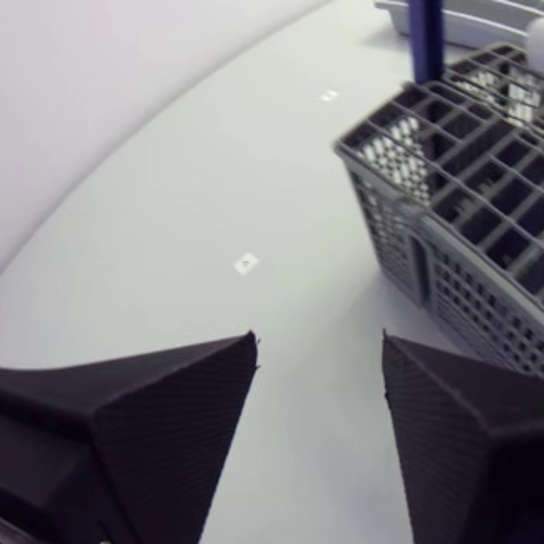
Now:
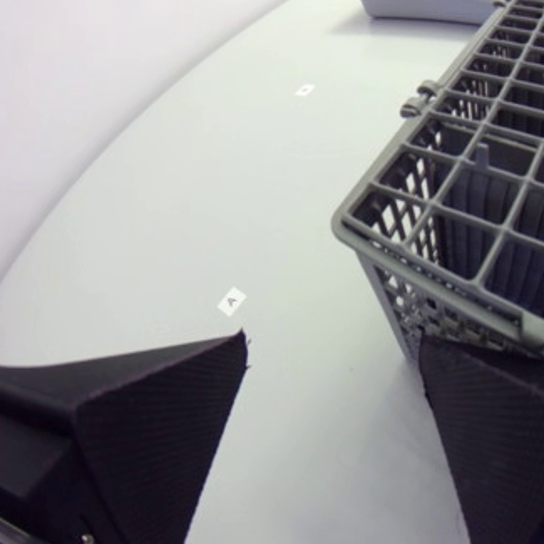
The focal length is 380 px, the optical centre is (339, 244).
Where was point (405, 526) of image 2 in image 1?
[346, 450]
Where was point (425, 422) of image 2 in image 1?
[375, 372]
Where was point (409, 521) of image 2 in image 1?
[349, 446]
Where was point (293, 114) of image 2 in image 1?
[317, 116]
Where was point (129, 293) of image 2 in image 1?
[162, 248]
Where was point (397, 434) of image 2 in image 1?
[352, 377]
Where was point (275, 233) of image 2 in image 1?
[287, 214]
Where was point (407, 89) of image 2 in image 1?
hidden
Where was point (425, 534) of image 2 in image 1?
[360, 460]
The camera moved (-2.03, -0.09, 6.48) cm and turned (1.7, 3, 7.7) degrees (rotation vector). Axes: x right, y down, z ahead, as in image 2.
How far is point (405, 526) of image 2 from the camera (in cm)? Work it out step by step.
Match in image 1: (346, 450)
Lens distortion: too large to triangulate
Estimated depth ≈ 14.1 cm
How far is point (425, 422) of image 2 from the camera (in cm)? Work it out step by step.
Match in image 1: (375, 372)
Lens distortion: too large to triangulate
Estimated depth ≈ 16.9 cm
